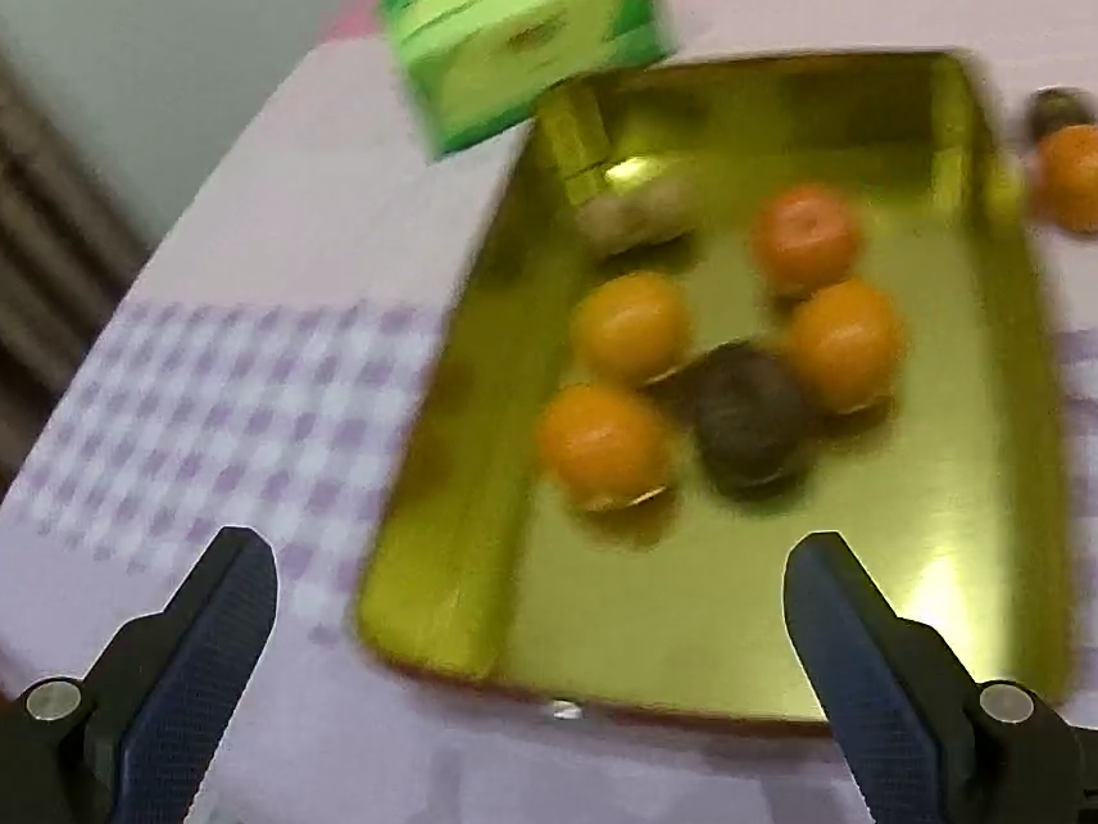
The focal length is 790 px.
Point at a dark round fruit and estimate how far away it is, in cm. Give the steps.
Location: (754, 416)
Opposite edges: (727, 344), (773, 482)
Size in pixels = √((773 - 727)² + (482 - 344)²) = 145 px
Actual size ≈ 4.3 cm
Distance = focal length × actual size / size in pixels = 790 × 4.3 / 145 = 23.4 cm
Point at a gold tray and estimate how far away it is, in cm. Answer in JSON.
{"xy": [648, 607], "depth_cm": 21.7}
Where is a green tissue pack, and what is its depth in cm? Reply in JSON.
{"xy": [484, 34], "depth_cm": 35.6}
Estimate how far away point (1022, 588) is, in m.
0.178
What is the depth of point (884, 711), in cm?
7.5
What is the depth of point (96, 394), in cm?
36.9
